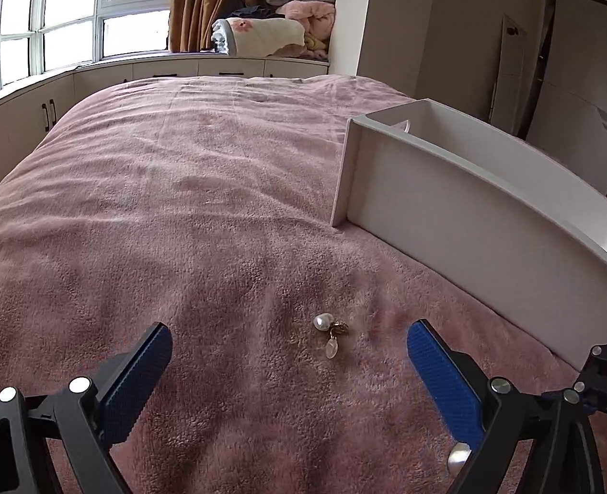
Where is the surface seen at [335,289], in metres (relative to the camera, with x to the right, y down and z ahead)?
(0.021, 0.028, 0.189)

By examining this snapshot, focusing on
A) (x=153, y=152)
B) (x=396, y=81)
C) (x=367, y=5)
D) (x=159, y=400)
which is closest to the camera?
(x=159, y=400)

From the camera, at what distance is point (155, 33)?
1.462 meters

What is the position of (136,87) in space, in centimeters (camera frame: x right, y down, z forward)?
(-35.1, -34.1, 48.6)

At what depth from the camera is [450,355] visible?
0.086 meters

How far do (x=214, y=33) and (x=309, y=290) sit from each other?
6.053 ft

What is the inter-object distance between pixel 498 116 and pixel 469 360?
2.361m

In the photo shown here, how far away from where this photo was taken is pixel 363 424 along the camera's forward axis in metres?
0.124

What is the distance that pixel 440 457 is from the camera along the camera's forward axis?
110mm

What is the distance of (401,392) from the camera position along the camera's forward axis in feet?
0.458

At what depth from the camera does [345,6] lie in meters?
1.166

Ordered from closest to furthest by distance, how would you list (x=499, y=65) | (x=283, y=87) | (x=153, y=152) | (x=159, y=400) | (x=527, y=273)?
(x=159, y=400), (x=527, y=273), (x=153, y=152), (x=283, y=87), (x=499, y=65)

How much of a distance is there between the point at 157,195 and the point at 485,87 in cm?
219.8

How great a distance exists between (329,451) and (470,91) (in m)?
2.124

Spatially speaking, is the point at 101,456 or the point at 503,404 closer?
the point at 101,456

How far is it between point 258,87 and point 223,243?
50.9cm

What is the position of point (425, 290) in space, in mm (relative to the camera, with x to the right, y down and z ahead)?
(88, 31, 199)

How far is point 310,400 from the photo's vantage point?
0.130 m

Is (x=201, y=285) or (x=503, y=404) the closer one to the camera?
(x=503, y=404)

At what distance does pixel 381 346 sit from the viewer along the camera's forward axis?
6.34 inches

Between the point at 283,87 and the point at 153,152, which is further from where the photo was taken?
the point at 283,87

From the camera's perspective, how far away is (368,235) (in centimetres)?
24.3

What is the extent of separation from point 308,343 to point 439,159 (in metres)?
0.140
